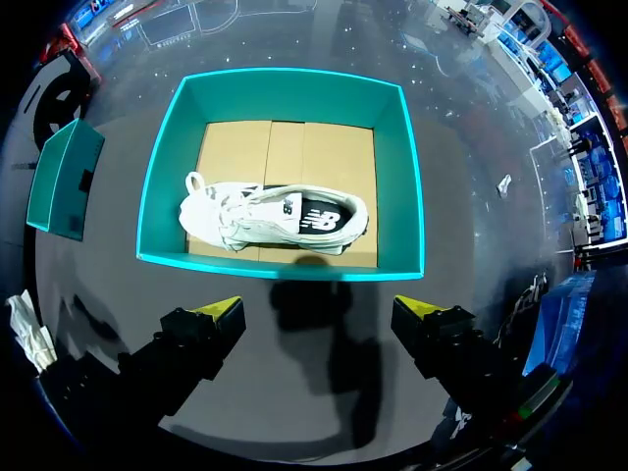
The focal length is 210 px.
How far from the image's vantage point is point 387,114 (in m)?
0.33

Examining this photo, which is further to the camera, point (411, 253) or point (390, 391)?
point (390, 391)

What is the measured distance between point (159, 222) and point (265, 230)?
0.552 ft

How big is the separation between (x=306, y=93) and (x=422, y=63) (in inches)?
20.97

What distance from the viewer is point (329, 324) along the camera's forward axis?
1.120 feet

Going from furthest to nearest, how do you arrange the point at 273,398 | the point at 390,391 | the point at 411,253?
the point at 390,391 → the point at 273,398 → the point at 411,253

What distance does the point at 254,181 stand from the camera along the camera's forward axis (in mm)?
356

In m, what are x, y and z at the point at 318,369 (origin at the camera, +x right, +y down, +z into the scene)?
(0.000, 0.270, 0.325)

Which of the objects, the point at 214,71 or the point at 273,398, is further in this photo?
the point at 214,71

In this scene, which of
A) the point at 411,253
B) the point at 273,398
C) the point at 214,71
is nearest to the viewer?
the point at 411,253

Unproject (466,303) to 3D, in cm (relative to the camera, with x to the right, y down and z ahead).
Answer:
(35.4, 18.6, 38.1)

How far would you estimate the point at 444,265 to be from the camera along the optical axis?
0.39m

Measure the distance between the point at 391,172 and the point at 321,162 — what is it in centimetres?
13.0

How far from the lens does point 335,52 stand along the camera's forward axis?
435 millimetres

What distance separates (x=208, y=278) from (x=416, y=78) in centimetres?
74.6

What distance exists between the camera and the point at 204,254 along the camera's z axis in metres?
0.33

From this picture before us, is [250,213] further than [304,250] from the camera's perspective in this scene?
No

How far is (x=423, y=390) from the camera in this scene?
0.34 metres

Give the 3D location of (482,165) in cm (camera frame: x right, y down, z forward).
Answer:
(47.3, -17.6, 44.6)

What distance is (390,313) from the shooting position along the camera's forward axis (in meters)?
0.36

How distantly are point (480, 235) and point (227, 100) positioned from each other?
0.64 meters

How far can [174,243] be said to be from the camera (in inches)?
11.20

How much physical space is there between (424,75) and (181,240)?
78.8 cm
